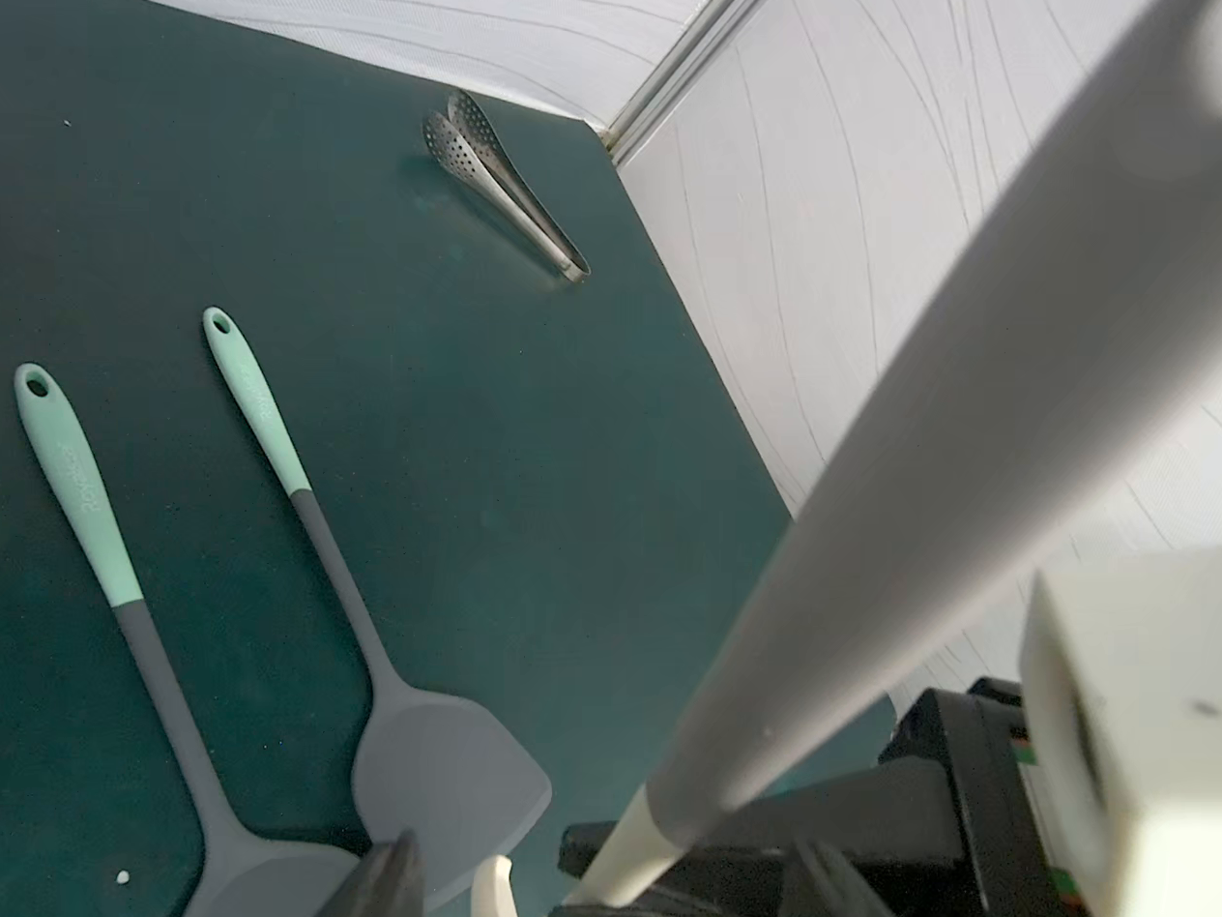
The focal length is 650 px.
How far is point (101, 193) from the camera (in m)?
0.353
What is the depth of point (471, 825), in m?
0.324
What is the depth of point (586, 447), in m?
0.530
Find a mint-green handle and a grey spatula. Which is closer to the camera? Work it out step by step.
Mint-green handle: pixel (48, 419), depth ~ 29.3 cm
Grey spatula: pixel (449, 778), depth ~ 33.5 cm
Comparison: 29.3 < 33.5
Answer: mint-green handle
